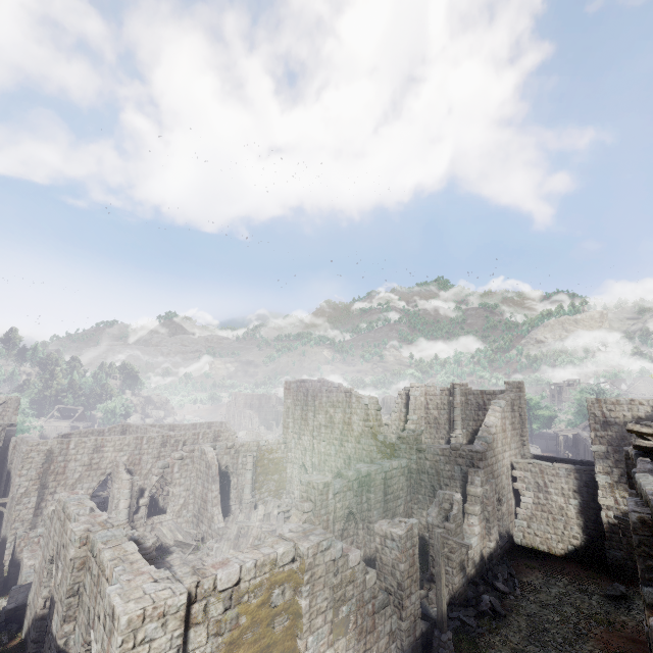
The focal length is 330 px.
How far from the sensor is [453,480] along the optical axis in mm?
21969

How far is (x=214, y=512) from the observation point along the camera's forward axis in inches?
936

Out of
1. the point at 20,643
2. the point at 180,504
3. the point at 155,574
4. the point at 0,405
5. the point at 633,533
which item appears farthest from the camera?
the point at 0,405

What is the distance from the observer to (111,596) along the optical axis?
6977mm

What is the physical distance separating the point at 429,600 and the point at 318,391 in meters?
18.3

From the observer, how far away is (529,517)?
23.3 m

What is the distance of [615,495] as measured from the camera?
770 inches

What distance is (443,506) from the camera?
691 inches

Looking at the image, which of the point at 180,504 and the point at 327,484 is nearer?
the point at 327,484

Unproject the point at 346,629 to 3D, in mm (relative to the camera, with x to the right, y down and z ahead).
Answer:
(654, 9946, 10734)

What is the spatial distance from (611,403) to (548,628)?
1303 cm

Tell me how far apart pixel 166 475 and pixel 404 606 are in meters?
19.7

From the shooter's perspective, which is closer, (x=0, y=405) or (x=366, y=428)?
(x=366, y=428)

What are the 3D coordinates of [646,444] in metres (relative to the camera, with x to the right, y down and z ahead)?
(8.73, 3.21, 8.91)

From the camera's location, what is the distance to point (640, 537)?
18.8ft

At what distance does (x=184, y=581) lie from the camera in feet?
25.2

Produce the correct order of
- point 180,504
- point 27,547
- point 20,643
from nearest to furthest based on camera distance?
point 20,643 < point 27,547 < point 180,504

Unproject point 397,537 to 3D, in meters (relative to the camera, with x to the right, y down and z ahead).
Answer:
(2.88, 8.57, 13.27)

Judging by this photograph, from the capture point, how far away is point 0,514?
79.2ft

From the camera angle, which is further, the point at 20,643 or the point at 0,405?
the point at 0,405

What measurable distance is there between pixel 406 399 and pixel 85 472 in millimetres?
29327

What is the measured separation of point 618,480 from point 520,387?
370 inches

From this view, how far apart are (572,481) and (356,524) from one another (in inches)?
595
